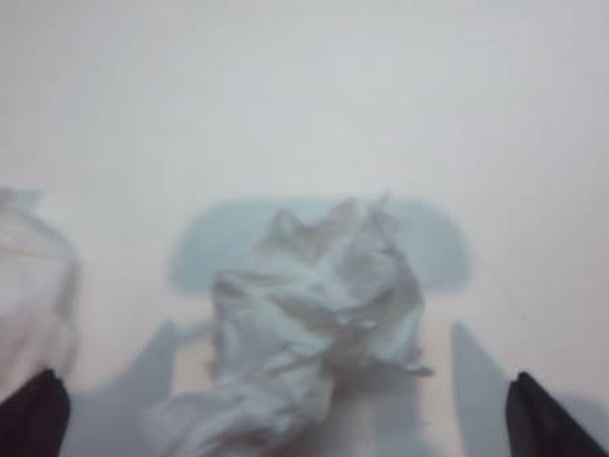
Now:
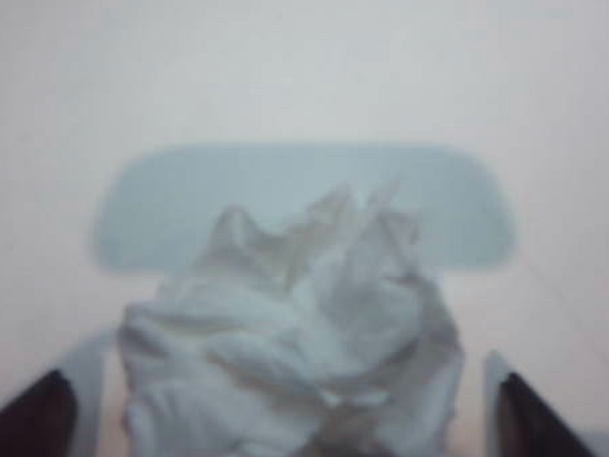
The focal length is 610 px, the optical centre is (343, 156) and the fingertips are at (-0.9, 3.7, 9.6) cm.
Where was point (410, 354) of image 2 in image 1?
[389, 299]
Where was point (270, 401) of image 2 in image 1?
[306, 324]
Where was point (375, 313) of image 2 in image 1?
[368, 271]
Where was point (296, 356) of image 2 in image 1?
[321, 296]
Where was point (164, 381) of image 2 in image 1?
[243, 310]
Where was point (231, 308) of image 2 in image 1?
[282, 270]
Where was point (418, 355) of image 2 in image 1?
[394, 302]
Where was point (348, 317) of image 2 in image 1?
[352, 275]
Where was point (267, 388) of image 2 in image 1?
[303, 317]
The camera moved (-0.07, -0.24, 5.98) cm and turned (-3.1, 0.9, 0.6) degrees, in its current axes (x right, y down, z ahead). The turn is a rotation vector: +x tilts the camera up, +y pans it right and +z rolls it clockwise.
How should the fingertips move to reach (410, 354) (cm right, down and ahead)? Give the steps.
Same point in image 1: (389, 299)
Lens distortion: small
With the camera's turn undone = (389, 299) rotated by (3.1, -0.9, -0.6) degrees = (380, 264)
Parallax in y = 264 − 354 = -90 px
Pixels from centre = 264 − 156 = 108 px
Depth = (focal length × move down − pixels from centre × move ahead) ÷ parallax = (610 × (-0.24) − 108 × 5.98) ÷ (-90) = (-146.4 − 645.84) ÷ (-90) = -792.24 ÷ (-90) = 8.8 cm
Right of the camera = (x − centre x) × depth ÷ focal length = (410 − 343) × 8.8 ÷ 610 = 1.0 cm
Down from the camera = (y − centre y) × depth ÷ focal length = (354 − 156) × 8.8 ÷ 610 = 2.9 cm
From the fingertips = (right, down, depth) − fingertips = (1.0, 2.9, 8.8) − (-0.9, 3.7, 9.6) = (1.9, -0.8, -0.8) cm
Between the fingers? maybe
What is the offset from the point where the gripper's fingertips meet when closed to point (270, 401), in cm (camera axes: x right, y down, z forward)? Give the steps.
Same point in image 1: (306, 324)
Lens distortion: small
With the camera's turn undone = (306, 324) rotated by (3.1, -0.9, -0.6) degrees = (298, 290)
Parallax in y = 290 − 401 = -111 px
Pixels from centre = 290 − 156 = 134 px
Depth = (focal length × move down − pixels from centre × move ahead) ÷ parallax = (610 × (-0.24) − 134 × 5.98) ÷ (-111) = (-146.4 − 801.32) ÷ (-111) = -947.72 ÷ (-111) = 8.5 cm
Right of the camera = (x − centre x) × depth ÷ focal length = (270 − 343) × 8.5 ÷ 610 = -1.0 cm
Down from the camera = (y − centre y) × depth ÷ focal length = (401 − 156) × 8.5 ÷ 610 = 3.4 cm
From the fingertips = (right, down, depth) − fingertips = (-1.0, 3.4, 8.5) − (-0.9, 3.7, 9.6) = (-0.1, -0.3, -1.1) cm
Between the fingers? yes
